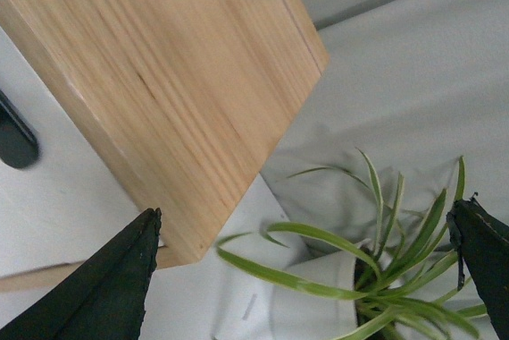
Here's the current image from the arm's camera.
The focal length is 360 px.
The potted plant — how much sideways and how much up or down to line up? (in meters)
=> 0.093 metres to the right, 0.280 metres down.
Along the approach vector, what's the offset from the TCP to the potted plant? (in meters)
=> 0.174 metres.
